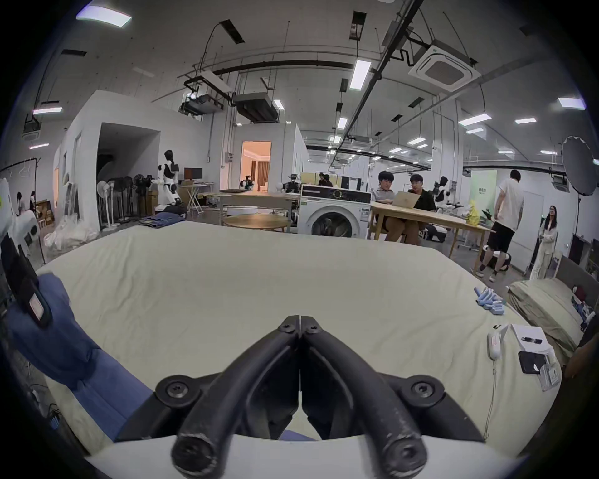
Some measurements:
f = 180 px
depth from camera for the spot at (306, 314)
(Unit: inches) 14.6 in
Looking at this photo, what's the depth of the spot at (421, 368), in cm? 21.3 cm
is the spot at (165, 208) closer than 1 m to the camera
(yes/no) no
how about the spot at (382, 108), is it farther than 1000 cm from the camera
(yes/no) no
